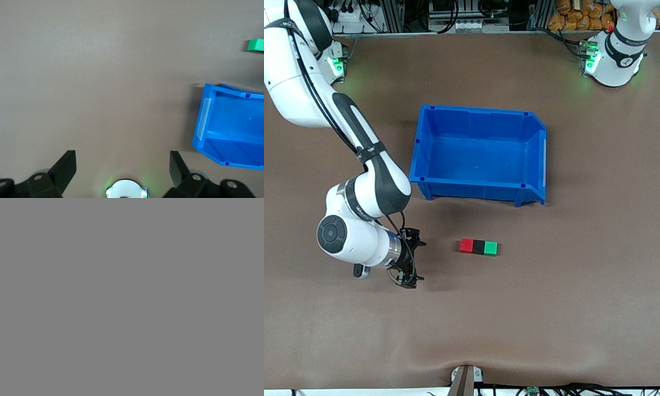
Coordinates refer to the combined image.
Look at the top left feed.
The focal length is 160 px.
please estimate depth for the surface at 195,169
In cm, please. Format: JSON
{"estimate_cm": 68.4}
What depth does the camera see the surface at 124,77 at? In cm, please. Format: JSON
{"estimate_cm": 59.9}
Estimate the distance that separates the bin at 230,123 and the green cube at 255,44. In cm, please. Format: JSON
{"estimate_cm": 29.2}
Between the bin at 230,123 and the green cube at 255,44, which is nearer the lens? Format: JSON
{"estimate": "green cube"}
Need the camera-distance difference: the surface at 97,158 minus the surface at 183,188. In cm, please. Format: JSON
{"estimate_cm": 61.3}
